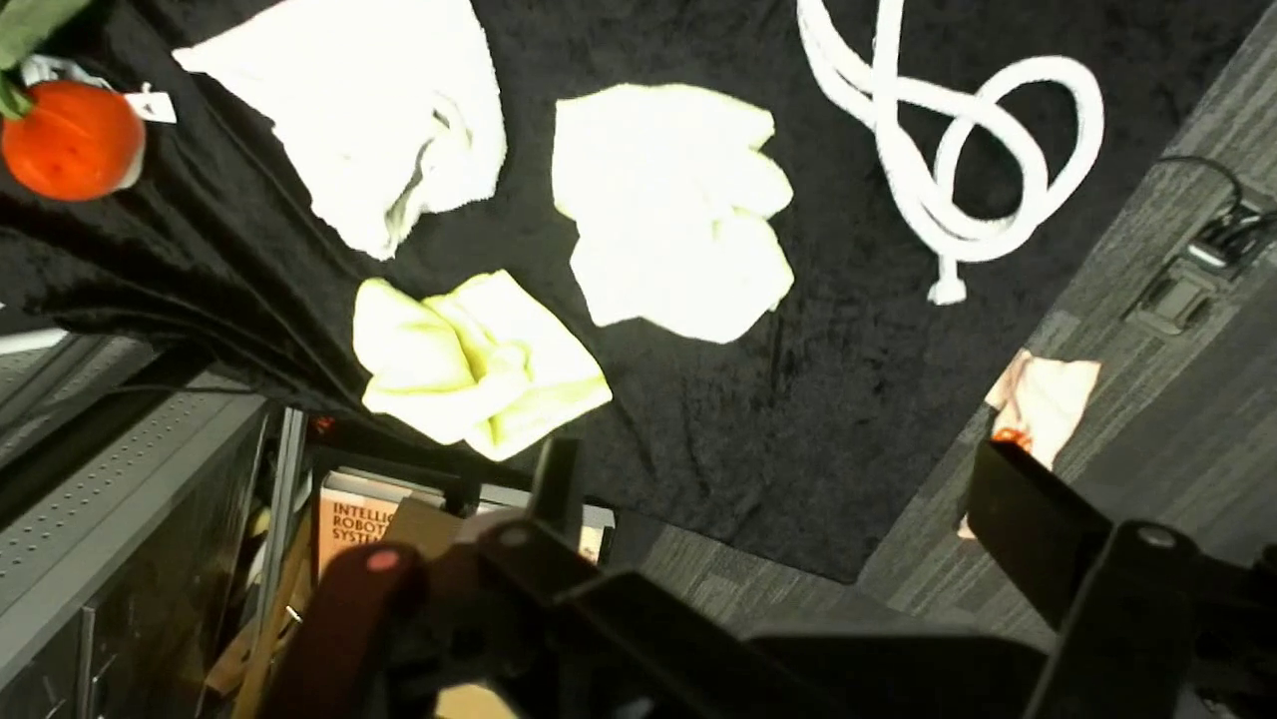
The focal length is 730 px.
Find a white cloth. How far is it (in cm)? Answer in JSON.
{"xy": [378, 111], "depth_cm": 47.9}
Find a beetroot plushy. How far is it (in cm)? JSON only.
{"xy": [74, 144], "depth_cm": 47.2}
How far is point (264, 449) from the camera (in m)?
1.587
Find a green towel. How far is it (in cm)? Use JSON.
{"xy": [479, 369], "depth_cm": 55.8}
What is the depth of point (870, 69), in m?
0.465
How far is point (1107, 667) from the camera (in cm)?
8.0
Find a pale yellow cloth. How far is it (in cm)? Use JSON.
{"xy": [669, 208], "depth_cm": 47.4}
